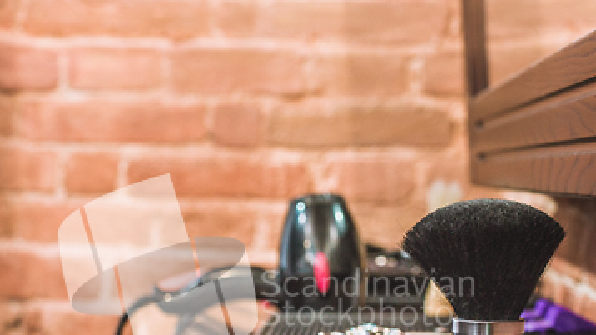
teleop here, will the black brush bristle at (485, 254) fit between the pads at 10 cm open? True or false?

True

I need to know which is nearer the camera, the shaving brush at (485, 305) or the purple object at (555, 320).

It's the shaving brush.

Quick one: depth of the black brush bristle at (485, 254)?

I'd say 62.1 cm.

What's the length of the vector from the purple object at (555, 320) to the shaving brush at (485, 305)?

About 42.2 cm.

